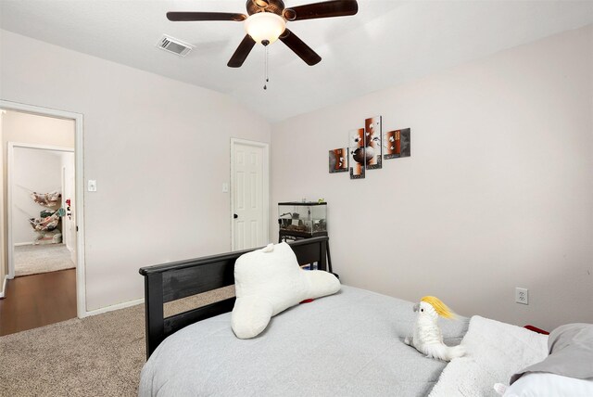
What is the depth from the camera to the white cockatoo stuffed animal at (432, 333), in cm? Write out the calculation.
Edge pixels: (435, 297), (435, 359)
Physical size parallel to the image plane: about 24.5 cm
Size in pixels = 359 - 297 = 62 px
Focal length: about 280 px
Depth = focal length * physical size / size in pixels = 280 * 24.5 / 62 = 110.6 cm
